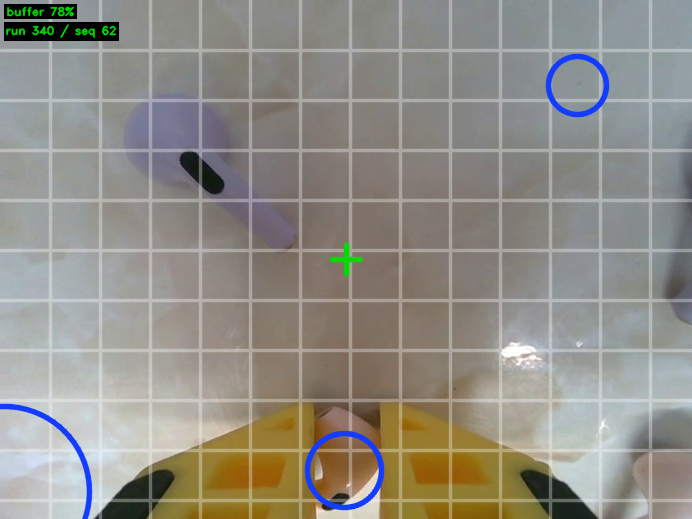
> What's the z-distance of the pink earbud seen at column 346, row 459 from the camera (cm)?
approximately 8.5 cm
